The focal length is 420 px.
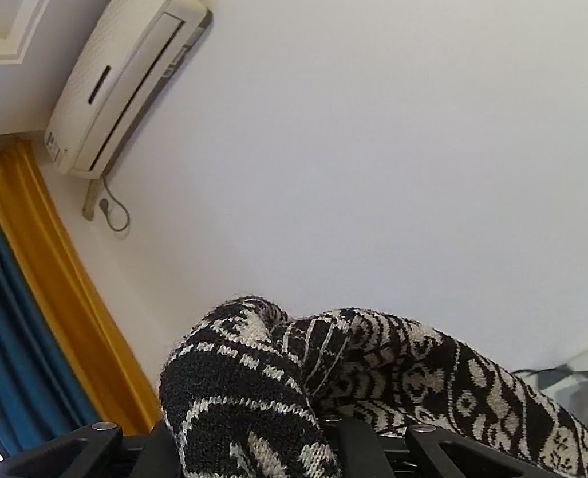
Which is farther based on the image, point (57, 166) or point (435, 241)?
point (57, 166)

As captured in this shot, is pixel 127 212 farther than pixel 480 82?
Yes

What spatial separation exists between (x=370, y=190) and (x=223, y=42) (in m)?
0.691

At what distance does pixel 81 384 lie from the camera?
4.036 ft

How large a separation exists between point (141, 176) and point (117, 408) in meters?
0.883

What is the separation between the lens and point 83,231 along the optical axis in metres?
1.737

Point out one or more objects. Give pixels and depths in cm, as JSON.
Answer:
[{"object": "air conditioner", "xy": [129, 67], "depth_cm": 131.0}]

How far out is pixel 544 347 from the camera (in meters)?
0.962

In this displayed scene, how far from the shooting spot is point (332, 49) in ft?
3.690

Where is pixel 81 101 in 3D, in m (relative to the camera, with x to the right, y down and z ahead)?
(-0.789, -0.549, 1.430)

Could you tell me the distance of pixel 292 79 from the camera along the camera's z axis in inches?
47.39

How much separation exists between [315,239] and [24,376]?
1.019 m

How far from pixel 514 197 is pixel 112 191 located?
1507 millimetres

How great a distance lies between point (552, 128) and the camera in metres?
0.872

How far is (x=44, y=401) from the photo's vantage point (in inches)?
44.06

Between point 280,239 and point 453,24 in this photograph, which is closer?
point 453,24

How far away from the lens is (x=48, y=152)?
1602 millimetres

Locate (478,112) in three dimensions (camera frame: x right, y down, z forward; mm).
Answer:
(456, -322, 961)
